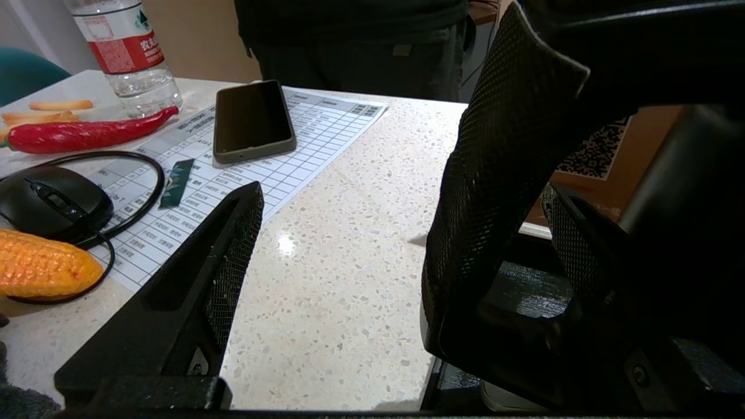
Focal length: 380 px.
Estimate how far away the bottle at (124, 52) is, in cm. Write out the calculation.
Real size ≈ 6.3 cm
Edges: (100, 66), (154, 36)
Size in the image = sqrt((154 - 100)^2 + (66 - 36)^2) = 62 px
Distance from the camera = focal length * real size / size in the image = 380 * 6.3 / 62 = 38.6 cm
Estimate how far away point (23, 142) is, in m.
0.38
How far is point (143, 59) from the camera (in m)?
0.40
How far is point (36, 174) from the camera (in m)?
0.30
